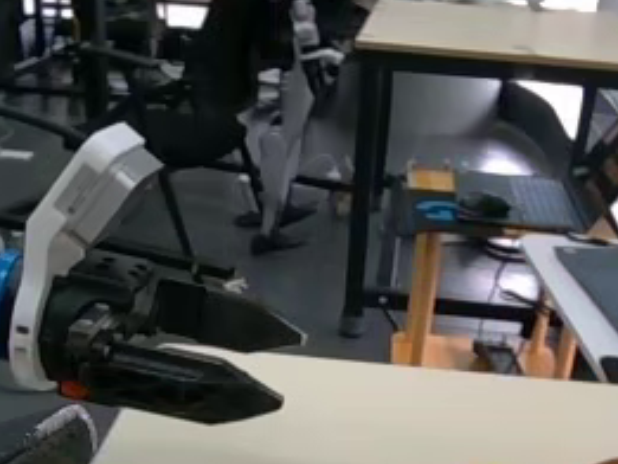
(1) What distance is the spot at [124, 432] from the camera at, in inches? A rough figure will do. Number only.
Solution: 23
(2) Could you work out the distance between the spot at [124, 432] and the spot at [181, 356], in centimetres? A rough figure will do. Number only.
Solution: 22
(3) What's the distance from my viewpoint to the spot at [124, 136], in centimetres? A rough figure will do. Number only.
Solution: 38
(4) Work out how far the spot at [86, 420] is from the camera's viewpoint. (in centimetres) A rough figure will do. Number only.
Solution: 10
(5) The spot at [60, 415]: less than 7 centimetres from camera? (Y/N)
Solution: N
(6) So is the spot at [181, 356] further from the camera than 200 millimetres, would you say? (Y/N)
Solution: Y
